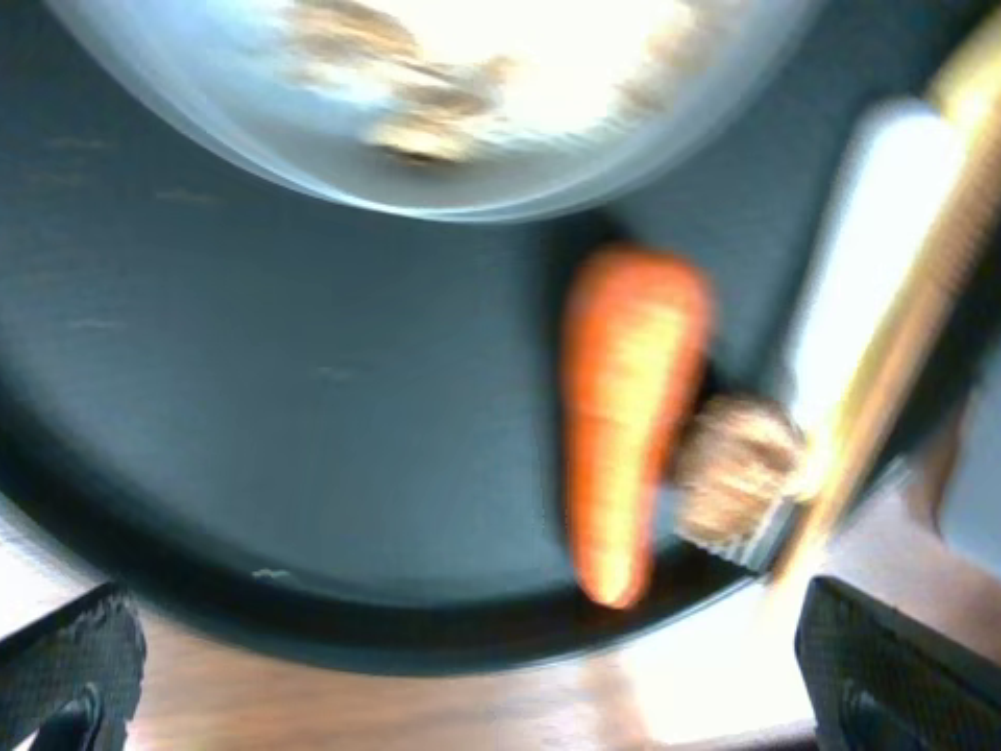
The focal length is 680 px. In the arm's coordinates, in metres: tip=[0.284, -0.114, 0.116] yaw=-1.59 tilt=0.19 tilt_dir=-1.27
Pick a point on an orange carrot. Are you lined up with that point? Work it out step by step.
Orange carrot: pixel (626, 451)
Spot straight below the gripper: (399, 331)
Error right in the image ~ 0.068 m
Error up in the image ~ -0.036 m
Image right, in the arm's axes = (cos(yaw), sin(yaw)) = (cos(-1.59), sin(-1.59)) = (-0.019, -1.000)
Image up, in the arm's axes = (-sin(yaw), cos(yaw)) = (1.000, -0.019)
Move = error right * image right + error up * image up = 0.068 * (-0.019, -1.000) + (-0.036) * (1.000, -0.019) = (-0.037, -0.067) m
Target = tip + move = (0.284, -0.114) + (-0.037, -0.067) = (0.247, -0.181) m
Distance to move = sqrt((-0.037)**2 + (-0.067)**2) = 0.077 m
Lined up (within 0.02 m)? 0.077 >= 0.02, so no
